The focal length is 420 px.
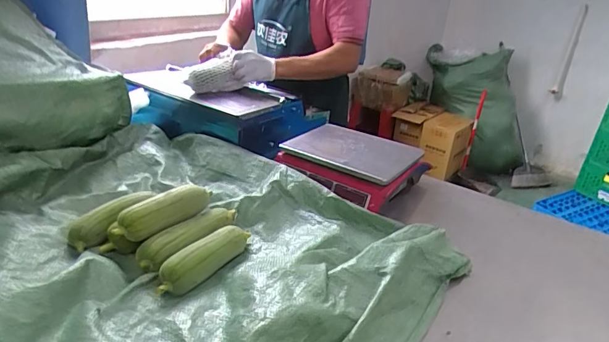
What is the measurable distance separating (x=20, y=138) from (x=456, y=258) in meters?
0.94

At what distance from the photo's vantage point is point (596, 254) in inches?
33.51

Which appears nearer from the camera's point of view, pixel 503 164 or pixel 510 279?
pixel 510 279

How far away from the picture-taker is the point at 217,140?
3.607 ft

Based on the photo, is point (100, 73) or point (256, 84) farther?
point (256, 84)

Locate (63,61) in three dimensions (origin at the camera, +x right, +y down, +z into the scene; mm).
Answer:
(-628, -286, 1093)

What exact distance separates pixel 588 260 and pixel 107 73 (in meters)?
1.21

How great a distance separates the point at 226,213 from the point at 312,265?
25.2 cm

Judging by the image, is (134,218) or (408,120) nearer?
(134,218)

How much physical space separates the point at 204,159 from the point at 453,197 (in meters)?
0.63

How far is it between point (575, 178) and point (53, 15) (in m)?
2.70

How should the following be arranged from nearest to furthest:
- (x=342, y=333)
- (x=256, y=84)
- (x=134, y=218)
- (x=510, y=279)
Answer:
(x=342, y=333) < (x=134, y=218) < (x=510, y=279) < (x=256, y=84)

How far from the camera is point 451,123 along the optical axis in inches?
101.01

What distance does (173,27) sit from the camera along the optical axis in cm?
173.9

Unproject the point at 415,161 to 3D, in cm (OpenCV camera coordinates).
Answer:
(25.4, -2.2, 96.0)

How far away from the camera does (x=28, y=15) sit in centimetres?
115.7

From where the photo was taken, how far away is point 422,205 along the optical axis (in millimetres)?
1042

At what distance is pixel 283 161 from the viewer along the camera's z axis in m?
1.05

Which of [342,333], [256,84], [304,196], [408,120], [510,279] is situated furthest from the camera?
[408,120]

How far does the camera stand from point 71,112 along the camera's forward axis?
100.3 centimetres

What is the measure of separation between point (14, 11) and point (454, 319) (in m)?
1.27

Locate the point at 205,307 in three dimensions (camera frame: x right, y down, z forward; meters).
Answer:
(-0.156, 0.215, 0.658)

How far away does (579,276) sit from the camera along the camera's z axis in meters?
0.81
